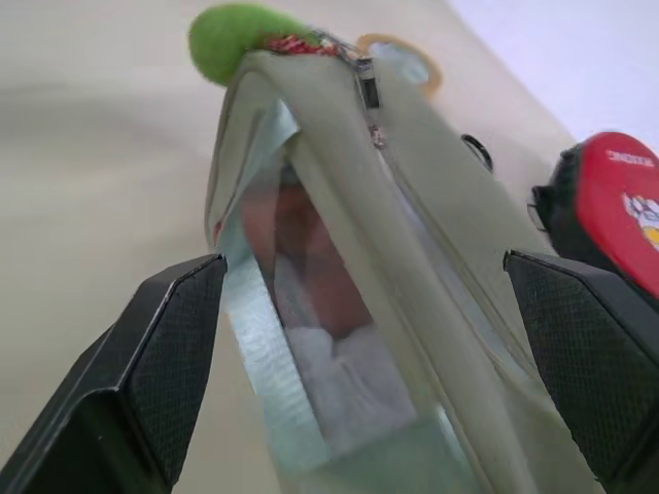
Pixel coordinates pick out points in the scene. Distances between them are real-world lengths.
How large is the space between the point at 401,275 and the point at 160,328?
0.258ft

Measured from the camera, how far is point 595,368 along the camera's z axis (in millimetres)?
68

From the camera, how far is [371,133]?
161mm

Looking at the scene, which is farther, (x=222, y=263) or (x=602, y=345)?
(x=222, y=263)

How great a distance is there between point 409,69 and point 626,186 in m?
0.263

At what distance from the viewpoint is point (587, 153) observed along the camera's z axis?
1.385 ft

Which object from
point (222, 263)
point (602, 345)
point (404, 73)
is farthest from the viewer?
point (404, 73)

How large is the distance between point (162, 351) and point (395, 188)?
11.0 centimetres

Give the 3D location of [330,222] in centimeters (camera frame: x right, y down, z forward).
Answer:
(0.2, -0.8, 14.4)

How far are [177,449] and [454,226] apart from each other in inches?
4.71

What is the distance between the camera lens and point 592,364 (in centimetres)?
6.9

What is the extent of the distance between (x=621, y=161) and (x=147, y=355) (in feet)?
1.683

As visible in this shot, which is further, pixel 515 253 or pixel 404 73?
pixel 404 73

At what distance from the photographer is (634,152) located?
0.444 m

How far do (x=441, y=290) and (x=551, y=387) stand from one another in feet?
0.159

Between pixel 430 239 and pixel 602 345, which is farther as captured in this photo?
pixel 430 239

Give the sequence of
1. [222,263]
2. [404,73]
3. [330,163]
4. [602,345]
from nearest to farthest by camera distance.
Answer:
[602,345], [222,263], [330,163], [404,73]

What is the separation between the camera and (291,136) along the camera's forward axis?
150mm

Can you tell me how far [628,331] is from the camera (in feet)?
0.203

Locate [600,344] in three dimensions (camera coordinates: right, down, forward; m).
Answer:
(0.046, 0.016, 0.067)

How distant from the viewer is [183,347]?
74 mm

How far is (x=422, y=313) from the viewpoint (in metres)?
0.120

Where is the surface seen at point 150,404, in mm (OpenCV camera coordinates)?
(-27, 25, 62)
